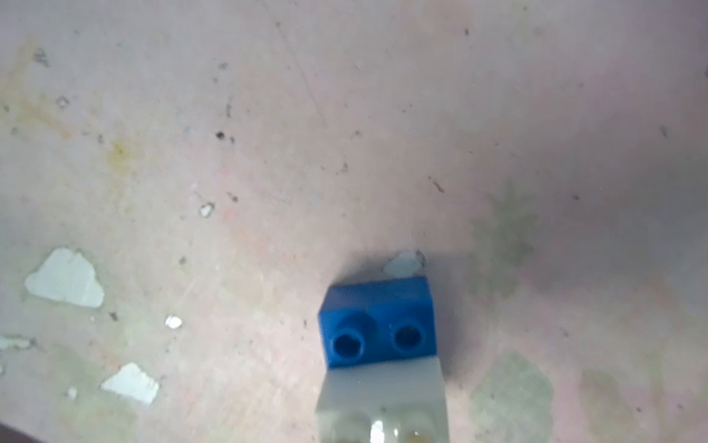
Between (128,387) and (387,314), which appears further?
(128,387)

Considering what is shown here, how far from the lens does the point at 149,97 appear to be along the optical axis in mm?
127

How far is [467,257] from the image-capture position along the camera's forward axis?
0.128 meters

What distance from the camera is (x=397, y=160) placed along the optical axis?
124 millimetres

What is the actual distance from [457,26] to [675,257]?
0.100 meters

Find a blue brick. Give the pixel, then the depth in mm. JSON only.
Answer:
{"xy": [378, 328], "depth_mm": 112}

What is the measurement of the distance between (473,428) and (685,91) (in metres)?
0.124

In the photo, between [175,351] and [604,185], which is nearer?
[604,185]

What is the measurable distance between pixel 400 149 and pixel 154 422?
11.8 centimetres

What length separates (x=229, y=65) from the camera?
124 mm

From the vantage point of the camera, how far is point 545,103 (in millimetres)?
117

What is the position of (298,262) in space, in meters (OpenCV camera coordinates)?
(-0.016, 0.012, 0.132)

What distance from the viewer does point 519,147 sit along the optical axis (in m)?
0.120

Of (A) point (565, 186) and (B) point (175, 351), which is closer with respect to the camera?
(A) point (565, 186)

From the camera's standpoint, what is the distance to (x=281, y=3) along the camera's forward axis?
119 millimetres

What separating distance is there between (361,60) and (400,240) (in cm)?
5.0

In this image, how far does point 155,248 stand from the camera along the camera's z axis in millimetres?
135

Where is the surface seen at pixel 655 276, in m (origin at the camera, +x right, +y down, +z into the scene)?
(0.102, 0.017, 0.124)
